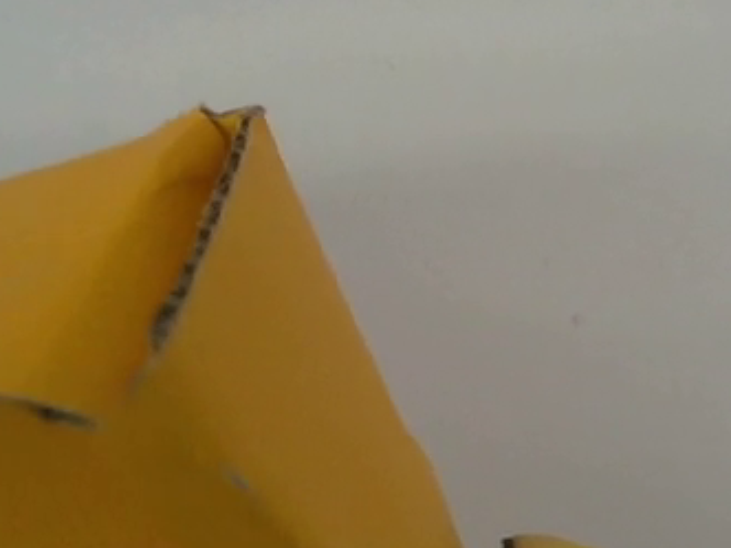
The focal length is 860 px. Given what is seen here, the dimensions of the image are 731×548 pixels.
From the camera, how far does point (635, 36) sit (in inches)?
10.47

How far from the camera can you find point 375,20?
29.5cm

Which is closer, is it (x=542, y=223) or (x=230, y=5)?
(x=542, y=223)

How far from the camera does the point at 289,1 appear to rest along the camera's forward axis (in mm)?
311

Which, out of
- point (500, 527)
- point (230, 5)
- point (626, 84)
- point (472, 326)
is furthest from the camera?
point (230, 5)

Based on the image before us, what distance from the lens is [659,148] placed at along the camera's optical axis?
238mm

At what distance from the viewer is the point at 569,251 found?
0.739 ft

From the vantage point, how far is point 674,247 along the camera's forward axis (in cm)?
21.9

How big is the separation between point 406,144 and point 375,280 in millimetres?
49

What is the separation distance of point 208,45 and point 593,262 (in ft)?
0.532

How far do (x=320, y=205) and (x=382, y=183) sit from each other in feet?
0.062

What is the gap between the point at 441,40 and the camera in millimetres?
283

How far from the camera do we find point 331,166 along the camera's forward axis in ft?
0.858

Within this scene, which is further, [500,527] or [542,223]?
[542,223]

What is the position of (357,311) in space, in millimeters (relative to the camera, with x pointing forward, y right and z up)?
(229, -2, -10)

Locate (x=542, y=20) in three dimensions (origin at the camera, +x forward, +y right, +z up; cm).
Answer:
(27.8, 5.9, 8.4)

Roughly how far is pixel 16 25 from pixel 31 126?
0.060m
